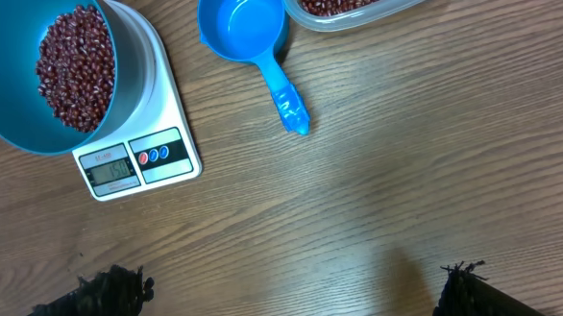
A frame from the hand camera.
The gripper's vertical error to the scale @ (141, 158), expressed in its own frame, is 6.8 cm down.
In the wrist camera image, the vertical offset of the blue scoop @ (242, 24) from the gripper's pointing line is 7.7 cm up.
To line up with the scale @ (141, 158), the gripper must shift left.
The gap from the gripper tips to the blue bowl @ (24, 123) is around 36.3 cm.
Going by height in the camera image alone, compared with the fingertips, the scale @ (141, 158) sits higher.
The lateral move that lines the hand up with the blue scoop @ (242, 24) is 5.9 cm left.
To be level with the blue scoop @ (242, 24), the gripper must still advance 30.3 cm.
